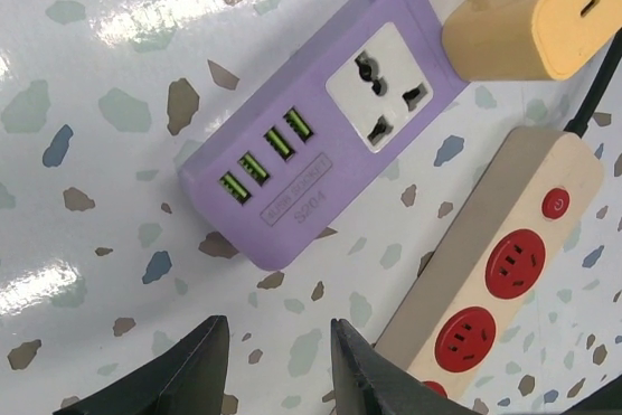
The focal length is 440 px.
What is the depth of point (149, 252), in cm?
17.8
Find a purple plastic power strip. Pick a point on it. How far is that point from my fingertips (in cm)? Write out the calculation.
Where the fingertips would meet: at (278, 324), depth ≈ 14.8 cm
Purple plastic power strip: at (307, 170), depth ≈ 15.8 cm
Ahead = object depth − fingertip depth = 15.8 − 14.8 = 1.0 cm
Right of the fingertips ≈ 1.0 cm
Down from the fingertips ≈ -5.4 cm
Total distance = √(ahead² + right² + down²) = √(1.0² + 1.0² + (-5.4)²) = 5.6 cm
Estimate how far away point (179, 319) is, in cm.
19.2
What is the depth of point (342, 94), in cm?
15.3
